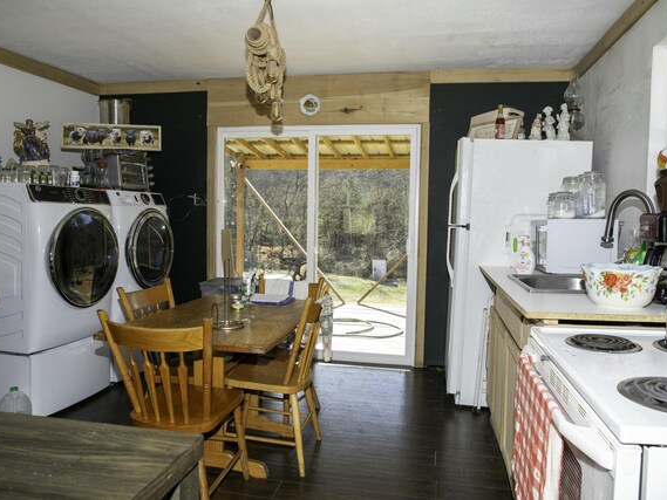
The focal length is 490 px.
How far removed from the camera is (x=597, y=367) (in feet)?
4.25

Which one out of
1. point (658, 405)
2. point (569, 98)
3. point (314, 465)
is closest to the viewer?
point (658, 405)

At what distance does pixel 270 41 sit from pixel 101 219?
189 cm

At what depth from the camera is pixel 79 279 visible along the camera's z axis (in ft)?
10.6

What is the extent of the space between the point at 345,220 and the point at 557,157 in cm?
187

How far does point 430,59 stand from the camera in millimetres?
3716

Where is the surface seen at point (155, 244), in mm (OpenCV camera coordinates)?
(-1418, -46, 3956)

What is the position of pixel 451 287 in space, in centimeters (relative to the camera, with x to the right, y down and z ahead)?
(85, 27, 352)

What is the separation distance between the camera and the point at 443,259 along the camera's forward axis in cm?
414

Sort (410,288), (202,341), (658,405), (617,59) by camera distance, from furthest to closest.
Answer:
(410,288) → (617,59) → (202,341) → (658,405)

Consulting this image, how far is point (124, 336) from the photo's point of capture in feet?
6.16

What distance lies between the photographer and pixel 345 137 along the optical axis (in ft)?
14.2

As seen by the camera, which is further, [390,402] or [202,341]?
[390,402]

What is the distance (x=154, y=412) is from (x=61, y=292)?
144 centimetres

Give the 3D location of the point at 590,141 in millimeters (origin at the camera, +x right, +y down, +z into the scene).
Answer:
(1796, -762, 3417)

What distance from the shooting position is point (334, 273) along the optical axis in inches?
177

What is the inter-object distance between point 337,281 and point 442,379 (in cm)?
128

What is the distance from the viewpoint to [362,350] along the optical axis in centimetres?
435

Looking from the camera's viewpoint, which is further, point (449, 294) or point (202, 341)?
point (449, 294)

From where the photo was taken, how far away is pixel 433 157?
13.5ft

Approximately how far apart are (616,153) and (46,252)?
3488 millimetres

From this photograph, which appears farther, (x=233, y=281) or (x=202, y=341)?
(x=233, y=281)

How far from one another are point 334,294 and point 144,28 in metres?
2.62
